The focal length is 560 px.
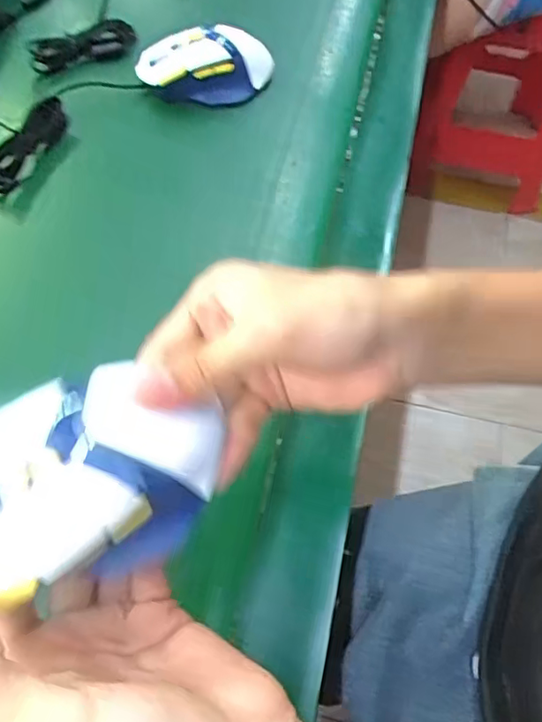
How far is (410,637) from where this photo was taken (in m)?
0.392

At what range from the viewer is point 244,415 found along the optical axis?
0.254 m

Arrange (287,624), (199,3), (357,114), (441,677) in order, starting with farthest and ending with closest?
(199,3)
(357,114)
(441,677)
(287,624)

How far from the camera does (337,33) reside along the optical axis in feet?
1.818

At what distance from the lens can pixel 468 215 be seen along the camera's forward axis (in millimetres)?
1449

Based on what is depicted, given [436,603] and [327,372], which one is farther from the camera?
[436,603]

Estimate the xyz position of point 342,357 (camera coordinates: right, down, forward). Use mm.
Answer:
(30, -1, 232)

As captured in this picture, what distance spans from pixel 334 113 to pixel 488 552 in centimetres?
38.5

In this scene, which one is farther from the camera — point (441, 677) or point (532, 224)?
point (532, 224)

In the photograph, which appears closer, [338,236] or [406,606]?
[406,606]

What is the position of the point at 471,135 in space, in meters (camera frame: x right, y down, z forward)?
(0.479, -0.538, 1.329)

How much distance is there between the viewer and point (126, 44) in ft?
1.754

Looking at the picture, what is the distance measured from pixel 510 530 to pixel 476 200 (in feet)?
4.057

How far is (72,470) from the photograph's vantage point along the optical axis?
0.629 ft

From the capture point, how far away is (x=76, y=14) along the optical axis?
607 millimetres

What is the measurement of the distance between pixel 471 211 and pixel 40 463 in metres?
1.452

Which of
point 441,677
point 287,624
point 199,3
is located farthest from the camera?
point 199,3

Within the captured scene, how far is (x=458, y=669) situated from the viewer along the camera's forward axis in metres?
0.384

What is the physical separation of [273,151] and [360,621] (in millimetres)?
380

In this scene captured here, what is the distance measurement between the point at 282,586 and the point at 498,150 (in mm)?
1336

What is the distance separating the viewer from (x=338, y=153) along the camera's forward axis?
1.608 feet

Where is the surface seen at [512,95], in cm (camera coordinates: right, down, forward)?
(70.0, -76.9, 161.6)

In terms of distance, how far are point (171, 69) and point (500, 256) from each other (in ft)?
3.994
